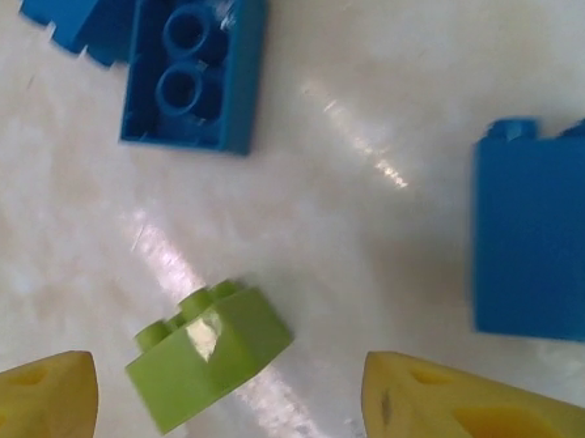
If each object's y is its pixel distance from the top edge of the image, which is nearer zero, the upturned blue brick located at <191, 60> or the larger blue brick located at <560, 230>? the upturned blue brick
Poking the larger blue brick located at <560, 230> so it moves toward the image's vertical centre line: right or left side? right
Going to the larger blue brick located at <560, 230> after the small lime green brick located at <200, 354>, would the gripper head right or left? right
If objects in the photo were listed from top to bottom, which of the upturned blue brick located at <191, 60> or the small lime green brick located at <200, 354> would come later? the small lime green brick
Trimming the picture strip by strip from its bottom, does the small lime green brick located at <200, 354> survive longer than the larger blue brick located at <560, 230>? no
